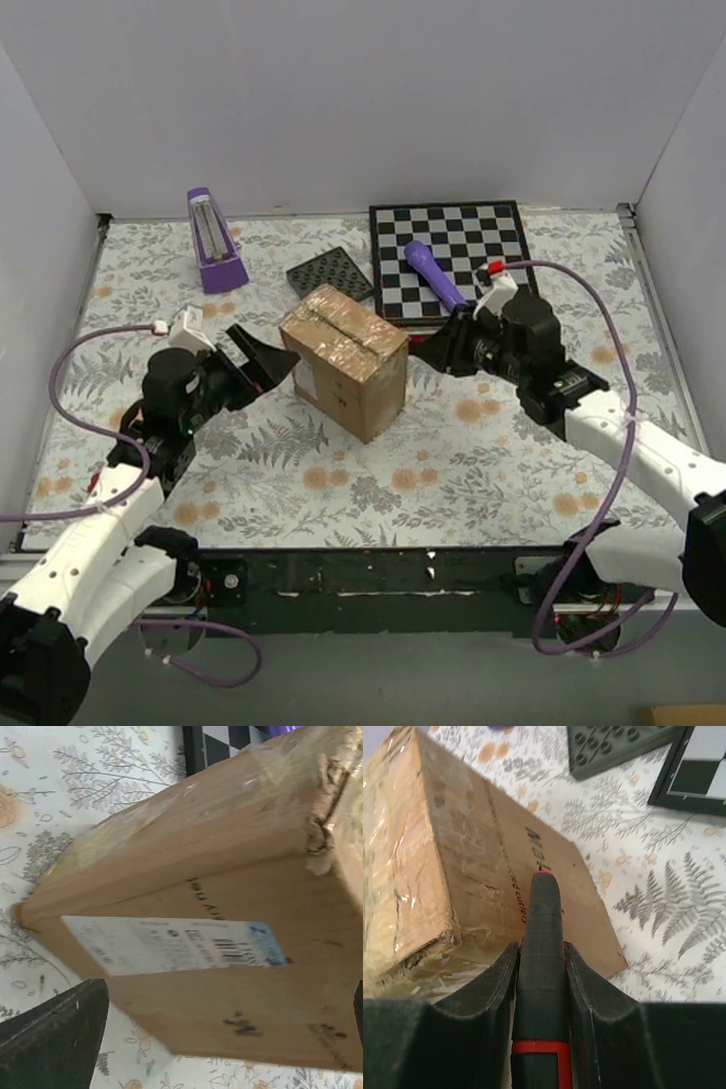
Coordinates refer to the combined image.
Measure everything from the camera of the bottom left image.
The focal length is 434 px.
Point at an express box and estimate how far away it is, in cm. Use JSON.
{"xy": [255, 914], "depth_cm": 16.7}
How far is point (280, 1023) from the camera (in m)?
0.23
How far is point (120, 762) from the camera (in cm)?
34.0
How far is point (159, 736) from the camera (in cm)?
37.6
